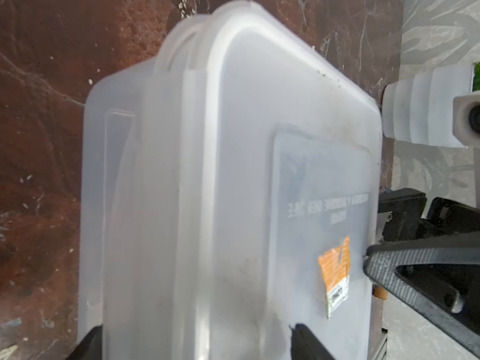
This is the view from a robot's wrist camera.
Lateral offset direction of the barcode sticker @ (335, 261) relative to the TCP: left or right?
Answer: right
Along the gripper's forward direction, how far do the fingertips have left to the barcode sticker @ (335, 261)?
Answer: 4.4 cm
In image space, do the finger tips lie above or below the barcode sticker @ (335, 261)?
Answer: below
